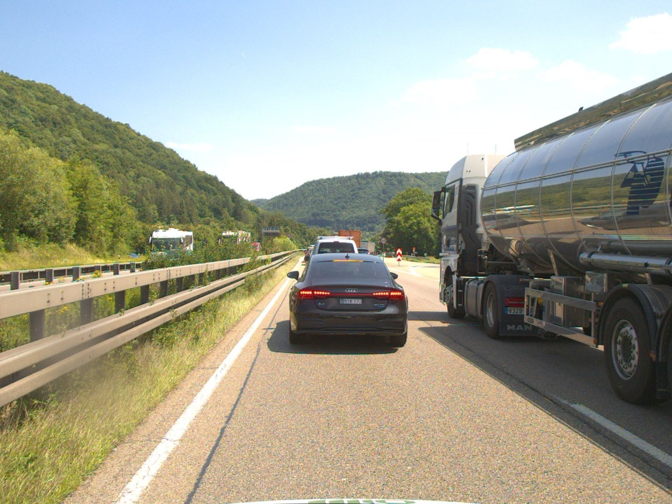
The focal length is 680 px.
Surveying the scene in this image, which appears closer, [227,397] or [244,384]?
[227,397]

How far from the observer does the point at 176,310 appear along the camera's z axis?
34.1 ft

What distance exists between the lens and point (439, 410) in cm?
662

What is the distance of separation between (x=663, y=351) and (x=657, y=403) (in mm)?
500

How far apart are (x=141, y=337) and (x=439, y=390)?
4402 mm

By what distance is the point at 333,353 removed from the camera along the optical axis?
9.96m

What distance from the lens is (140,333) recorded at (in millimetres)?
8109

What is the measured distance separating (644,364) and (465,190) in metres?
8.12

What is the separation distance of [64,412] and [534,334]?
7.84m

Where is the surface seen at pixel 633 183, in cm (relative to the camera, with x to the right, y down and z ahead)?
(319, -70, 731)

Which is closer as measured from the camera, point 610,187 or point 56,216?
point 610,187

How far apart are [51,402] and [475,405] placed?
3.88m

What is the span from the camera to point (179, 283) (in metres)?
12.8

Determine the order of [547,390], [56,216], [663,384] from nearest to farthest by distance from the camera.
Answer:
[663,384] → [547,390] → [56,216]

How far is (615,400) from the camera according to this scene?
7.10 metres

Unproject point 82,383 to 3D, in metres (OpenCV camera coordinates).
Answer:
(-2.34, 1.16, 6.24)

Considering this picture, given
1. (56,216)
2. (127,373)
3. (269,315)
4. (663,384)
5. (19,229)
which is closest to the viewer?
(663,384)

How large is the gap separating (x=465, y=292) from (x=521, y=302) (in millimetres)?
3128

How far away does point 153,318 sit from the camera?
9133mm

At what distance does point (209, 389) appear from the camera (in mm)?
7365

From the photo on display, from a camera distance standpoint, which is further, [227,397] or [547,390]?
[547,390]

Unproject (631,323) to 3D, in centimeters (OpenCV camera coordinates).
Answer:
(305, 70, 703)

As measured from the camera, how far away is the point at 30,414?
5.16 m
